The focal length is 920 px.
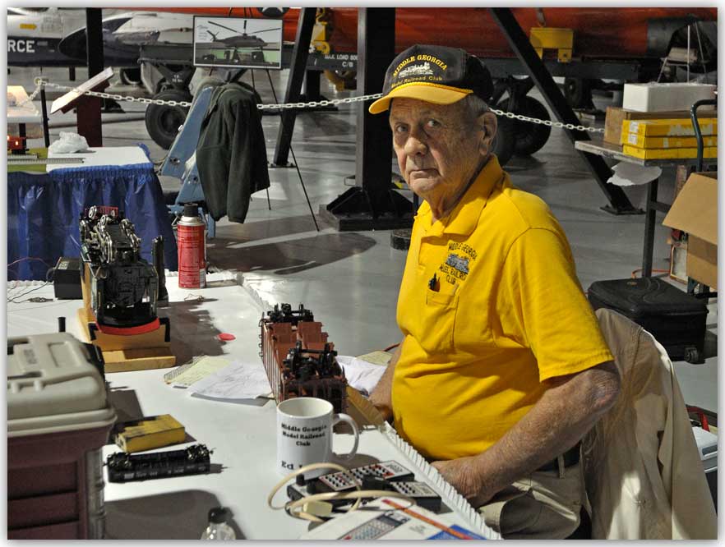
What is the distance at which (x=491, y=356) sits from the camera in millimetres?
2031

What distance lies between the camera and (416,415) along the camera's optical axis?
2178mm

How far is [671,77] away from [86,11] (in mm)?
8105

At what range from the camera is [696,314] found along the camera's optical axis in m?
4.78

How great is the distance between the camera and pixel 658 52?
38.5ft

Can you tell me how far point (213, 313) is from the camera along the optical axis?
295 centimetres

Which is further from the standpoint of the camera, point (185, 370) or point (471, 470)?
point (185, 370)

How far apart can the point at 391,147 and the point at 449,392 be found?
5.84m

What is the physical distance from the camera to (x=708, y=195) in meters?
4.61

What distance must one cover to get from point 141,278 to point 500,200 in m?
1.07

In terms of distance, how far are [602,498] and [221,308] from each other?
55.8 inches

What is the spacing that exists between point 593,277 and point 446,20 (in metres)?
6.55

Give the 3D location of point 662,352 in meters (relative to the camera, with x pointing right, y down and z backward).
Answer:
(0.67, 0.18, -2.04)

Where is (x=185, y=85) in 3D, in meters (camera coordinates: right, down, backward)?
(-2.51, -2.67, -13.00)

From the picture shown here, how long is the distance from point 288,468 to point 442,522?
34 centimetres

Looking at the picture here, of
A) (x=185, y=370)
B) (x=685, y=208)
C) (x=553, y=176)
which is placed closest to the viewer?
(x=185, y=370)

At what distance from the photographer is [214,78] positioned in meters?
6.90

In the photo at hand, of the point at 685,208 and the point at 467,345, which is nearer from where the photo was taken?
the point at 467,345

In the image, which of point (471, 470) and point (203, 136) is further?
point (203, 136)

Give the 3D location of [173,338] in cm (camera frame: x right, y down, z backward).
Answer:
(-56, 19, -272)

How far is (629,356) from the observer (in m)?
2.03

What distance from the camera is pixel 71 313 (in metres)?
2.87

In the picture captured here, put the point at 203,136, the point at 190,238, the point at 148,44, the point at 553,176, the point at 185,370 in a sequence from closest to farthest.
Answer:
the point at 185,370, the point at 190,238, the point at 203,136, the point at 553,176, the point at 148,44
